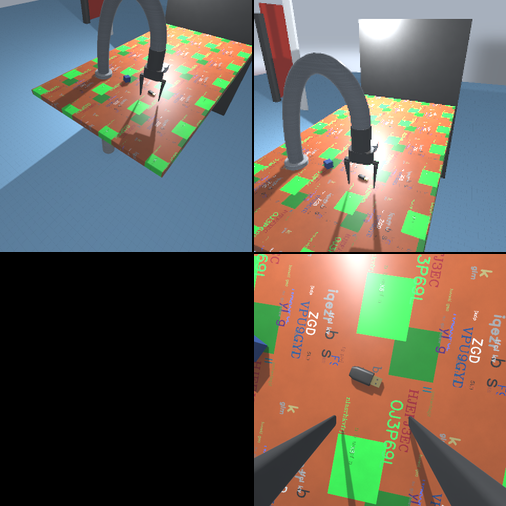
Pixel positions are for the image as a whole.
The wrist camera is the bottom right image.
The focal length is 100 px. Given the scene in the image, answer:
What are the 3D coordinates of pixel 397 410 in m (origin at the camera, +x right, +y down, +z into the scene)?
(0.023, 0.039, 0.132)

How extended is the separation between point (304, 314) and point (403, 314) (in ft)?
0.43

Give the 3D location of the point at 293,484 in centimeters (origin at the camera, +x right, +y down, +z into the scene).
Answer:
(-11.5, 14.0, 13.7)

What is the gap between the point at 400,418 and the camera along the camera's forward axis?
13.2 centimetres

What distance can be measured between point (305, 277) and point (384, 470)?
27.5 cm

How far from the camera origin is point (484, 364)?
0.13 meters

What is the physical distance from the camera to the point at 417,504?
13.2cm

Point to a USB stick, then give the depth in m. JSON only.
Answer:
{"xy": [364, 376], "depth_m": 0.123}

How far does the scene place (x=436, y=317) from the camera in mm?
130

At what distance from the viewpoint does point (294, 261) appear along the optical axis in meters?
0.14

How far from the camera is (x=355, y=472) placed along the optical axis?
13.4 cm

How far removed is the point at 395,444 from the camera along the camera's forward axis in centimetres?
13.2

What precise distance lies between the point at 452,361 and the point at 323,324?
0.17 metres

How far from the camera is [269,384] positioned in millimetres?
138

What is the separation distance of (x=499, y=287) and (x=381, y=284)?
14.7cm
